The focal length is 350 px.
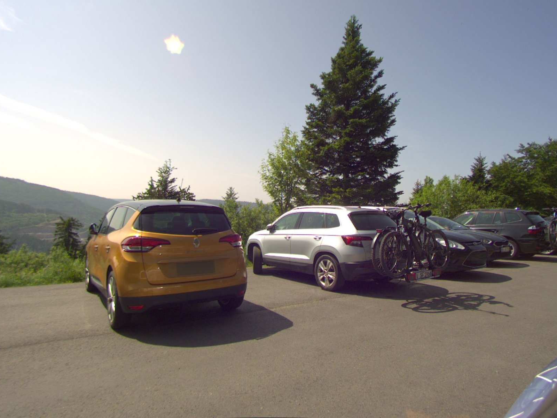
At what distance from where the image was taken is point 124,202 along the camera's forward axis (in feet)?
16.7

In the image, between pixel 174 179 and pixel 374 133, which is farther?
pixel 174 179

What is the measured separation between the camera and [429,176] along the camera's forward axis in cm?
5911

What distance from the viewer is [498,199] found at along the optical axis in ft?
111

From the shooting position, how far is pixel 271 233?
821cm

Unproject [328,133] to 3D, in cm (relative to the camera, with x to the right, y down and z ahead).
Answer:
(262, -381, 1816)

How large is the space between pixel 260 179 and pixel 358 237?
6.90 metres

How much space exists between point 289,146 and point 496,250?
7.09 metres

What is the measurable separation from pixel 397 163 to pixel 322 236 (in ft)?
46.0

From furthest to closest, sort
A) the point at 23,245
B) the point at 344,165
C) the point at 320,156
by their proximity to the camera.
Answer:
the point at 23,245 → the point at 344,165 → the point at 320,156

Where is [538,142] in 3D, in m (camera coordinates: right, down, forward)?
(26.66, -6.49, 36.01)

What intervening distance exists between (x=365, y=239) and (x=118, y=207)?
4194mm

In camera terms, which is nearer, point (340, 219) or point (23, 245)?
point (340, 219)

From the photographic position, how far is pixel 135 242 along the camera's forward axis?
4189 mm

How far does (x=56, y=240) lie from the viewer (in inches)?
319

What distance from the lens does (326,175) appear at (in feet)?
67.6

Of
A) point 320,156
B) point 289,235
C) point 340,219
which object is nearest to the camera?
point 340,219

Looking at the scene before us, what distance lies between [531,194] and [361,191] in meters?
30.5

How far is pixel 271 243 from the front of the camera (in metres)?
8.15

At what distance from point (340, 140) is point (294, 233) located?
10338mm

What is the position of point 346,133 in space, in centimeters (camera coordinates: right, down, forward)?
(330, -354, 1682)

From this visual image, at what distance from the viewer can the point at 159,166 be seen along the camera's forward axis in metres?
21.3
